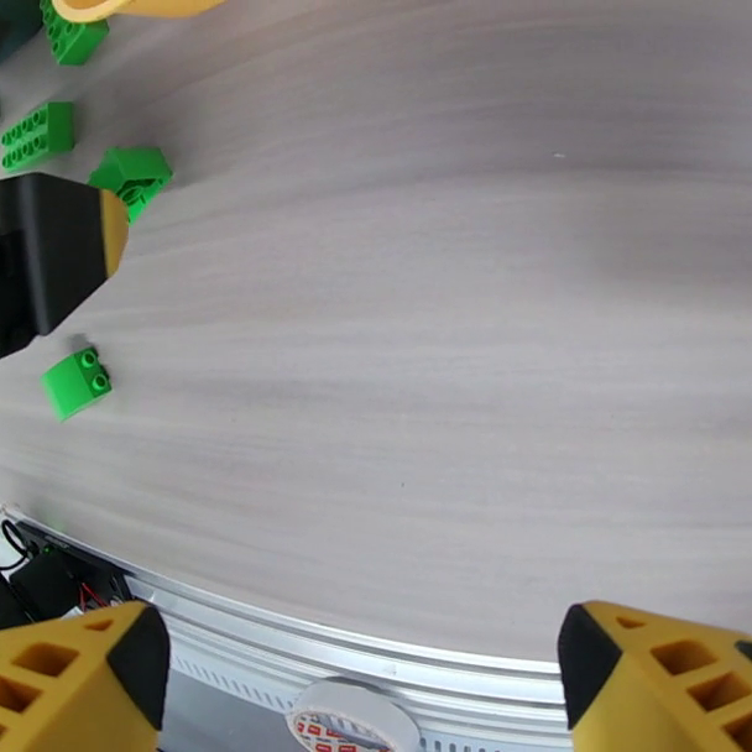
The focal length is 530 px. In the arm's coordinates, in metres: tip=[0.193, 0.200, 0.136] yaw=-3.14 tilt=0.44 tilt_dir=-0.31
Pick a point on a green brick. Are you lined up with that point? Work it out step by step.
Green brick: at (41, 136)
Spot straight below the gripper: (511, 405)
Error right in the picture ≈ -0.256 m
Error up in the picture ≈ 0.134 m
Picture right, in the arm's axes = (cos(yaw), sin(yaw)) = (cos(-3.14), sin(-3.14)) = (-1.000, -0.002)
Picture up, in the arm's axes = (-sin(yaw), cos(yaw)) = (0.002, -1.000)
Move = error right * picture right + error up * picture up = -0.256 * (-1.000, -0.002) + 0.134 * (0.002, -1.000) = (0.256, -0.133) m
Target = tip + move = (0.193, 0.200) + (0.256, -0.133) = (0.449, 0.067) m
Distance to move = sqrt(0.256^2 + (-0.133)^2) = 0.288 m
Lined up (within 0.02 m)? 0.288 >= 0.02, so no
